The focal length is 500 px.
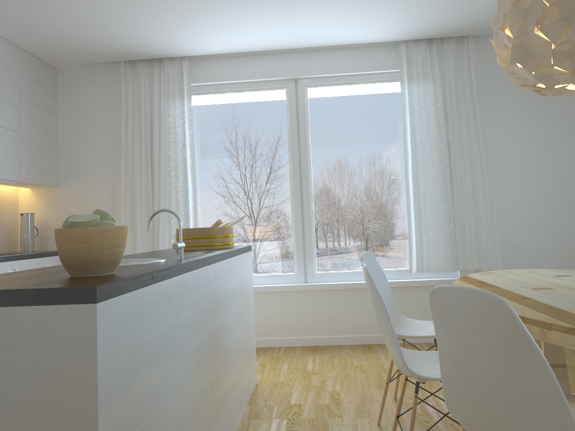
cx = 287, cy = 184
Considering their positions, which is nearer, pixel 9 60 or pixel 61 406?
pixel 61 406

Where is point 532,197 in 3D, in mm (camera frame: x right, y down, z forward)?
(2165, 121, 4401)

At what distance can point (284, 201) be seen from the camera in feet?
15.3

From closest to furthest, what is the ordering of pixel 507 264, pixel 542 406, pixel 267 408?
pixel 542 406
pixel 267 408
pixel 507 264

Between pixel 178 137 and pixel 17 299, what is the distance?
11.7 feet

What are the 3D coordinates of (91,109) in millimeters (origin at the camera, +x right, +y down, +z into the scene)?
(-1884, -717, 4784)

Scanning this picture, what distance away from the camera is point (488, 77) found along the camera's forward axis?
4517 mm

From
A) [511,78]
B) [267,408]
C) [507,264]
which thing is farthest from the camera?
[507,264]

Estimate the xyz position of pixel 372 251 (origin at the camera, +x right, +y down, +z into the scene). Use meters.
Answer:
(0.78, 0.62, 4.56)

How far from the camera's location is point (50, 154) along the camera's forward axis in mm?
4646

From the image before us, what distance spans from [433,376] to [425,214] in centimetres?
258

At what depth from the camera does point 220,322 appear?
2.41 meters

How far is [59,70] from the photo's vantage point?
4.84 m

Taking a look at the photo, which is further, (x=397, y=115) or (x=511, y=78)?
(x=397, y=115)

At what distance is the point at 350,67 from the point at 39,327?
12.9ft

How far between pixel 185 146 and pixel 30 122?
135 cm

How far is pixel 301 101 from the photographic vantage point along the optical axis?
4.70 m

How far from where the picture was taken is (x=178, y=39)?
424cm

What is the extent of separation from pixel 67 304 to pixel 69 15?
3172 millimetres

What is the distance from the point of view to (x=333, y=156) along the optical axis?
4661 mm

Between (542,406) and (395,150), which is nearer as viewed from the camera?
(542,406)

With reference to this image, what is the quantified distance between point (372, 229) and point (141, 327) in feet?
11.1

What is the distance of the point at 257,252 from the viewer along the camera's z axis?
4642 millimetres
